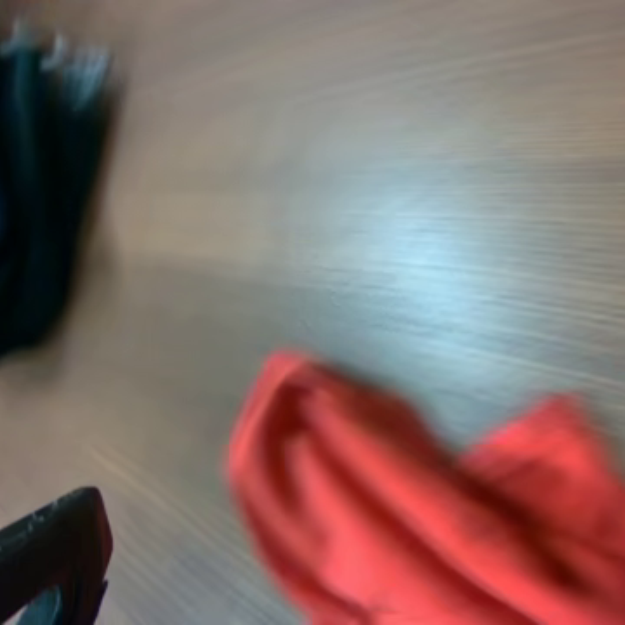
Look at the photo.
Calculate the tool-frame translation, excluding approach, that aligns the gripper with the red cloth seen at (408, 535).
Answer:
0.01 m to the right, 0.09 m down
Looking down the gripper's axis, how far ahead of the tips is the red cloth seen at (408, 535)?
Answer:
0.08 m
